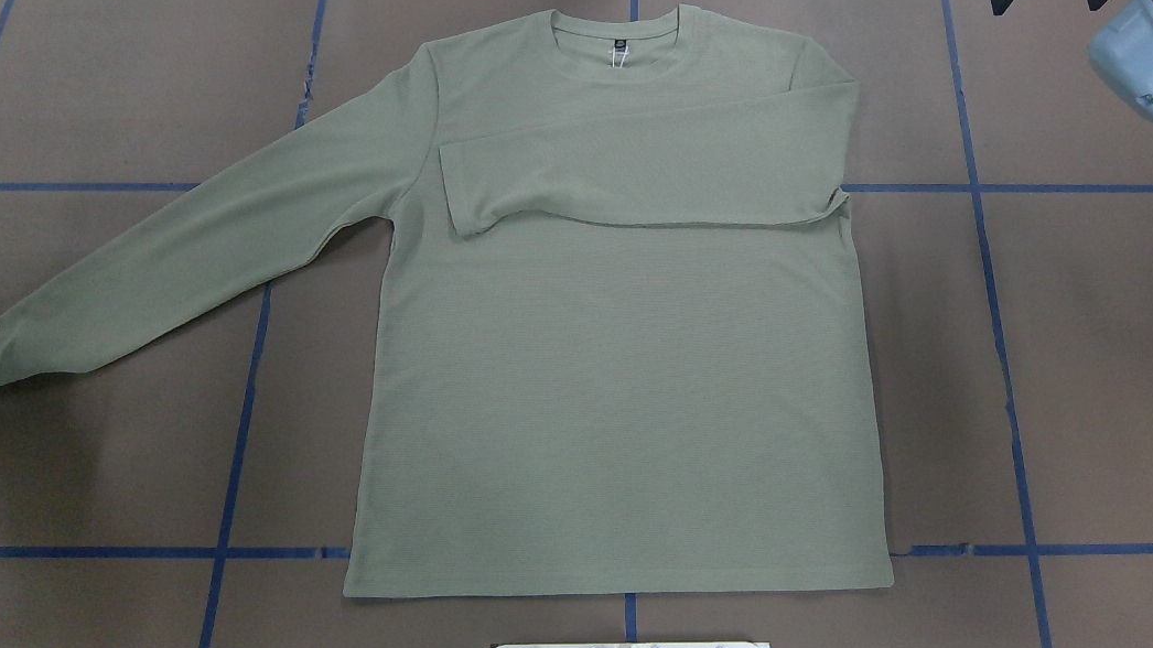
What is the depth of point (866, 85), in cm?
94.8
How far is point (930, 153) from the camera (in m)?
0.920
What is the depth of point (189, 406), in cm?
80.0
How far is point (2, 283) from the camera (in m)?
0.843
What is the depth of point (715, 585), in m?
0.743
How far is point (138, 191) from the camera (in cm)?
89.0
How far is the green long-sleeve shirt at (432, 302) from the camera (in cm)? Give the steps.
Physical size ≈ 93.1 cm
Edge pixels: (2, 311), (863, 292)
Size in the image = √((863 − 2)² + (311 − 292)²) = 861 px
Focal length ≈ 770 px
Depth = focal length × physical size / size in the image = 770 × 93.1 / 861 = 83.3 cm
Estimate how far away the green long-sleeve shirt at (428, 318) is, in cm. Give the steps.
Physical size ≈ 63.5 cm
Edge pixels: (422, 42), (434, 595)
Size in the image = √((434 − 422)² + (595 − 42)²) = 553 px
Depth = focal length × physical size / size in the image = 770 × 63.5 / 553 = 88.4 cm
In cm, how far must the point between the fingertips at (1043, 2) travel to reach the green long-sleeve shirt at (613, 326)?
52.4
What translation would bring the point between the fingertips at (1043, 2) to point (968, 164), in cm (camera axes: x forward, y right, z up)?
19.0, 0.8, -12.3
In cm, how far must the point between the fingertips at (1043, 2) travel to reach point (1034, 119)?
24.6
